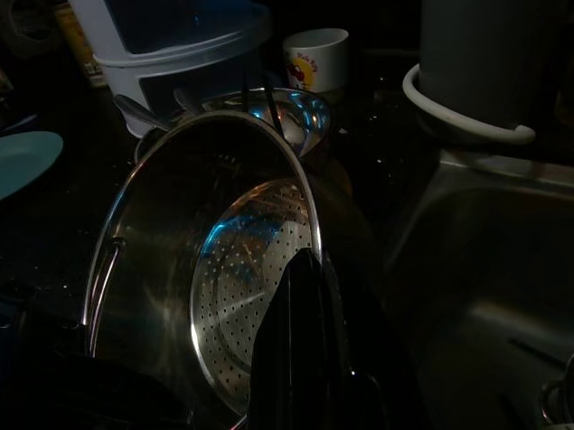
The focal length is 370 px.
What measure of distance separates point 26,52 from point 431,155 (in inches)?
26.21

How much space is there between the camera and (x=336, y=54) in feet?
1.437

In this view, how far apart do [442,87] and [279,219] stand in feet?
0.826

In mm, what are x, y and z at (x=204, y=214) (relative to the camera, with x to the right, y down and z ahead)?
(-46, 0, 206)

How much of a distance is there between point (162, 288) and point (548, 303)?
0.417 metres

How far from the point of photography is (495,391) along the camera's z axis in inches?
15.73

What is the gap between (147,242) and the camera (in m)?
0.202

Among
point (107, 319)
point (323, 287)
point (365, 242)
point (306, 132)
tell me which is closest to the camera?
point (323, 287)

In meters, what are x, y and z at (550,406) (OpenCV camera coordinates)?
(0.251, 0.183, 0.354)

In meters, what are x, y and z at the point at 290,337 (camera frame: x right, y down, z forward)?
(0.001, 0.024, 0.072)

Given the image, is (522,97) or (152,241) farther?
(522,97)

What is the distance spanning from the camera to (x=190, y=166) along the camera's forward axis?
0.603 ft

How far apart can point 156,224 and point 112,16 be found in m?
0.278

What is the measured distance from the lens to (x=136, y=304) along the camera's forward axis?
196mm

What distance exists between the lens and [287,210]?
0.187 metres

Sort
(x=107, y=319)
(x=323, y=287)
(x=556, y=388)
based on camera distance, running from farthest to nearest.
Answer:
1. (x=556, y=388)
2. (x=107, y=319)
3. (x=323, y=287)

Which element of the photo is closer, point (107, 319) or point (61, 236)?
point (107, 319)

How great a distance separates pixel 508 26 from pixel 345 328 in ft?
1.060

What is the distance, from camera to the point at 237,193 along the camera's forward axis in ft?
0.658

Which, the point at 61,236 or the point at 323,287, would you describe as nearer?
the point at 323,287

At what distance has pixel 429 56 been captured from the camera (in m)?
0.347

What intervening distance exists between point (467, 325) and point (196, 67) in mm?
432

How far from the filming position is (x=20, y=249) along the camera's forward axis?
350 millimetres
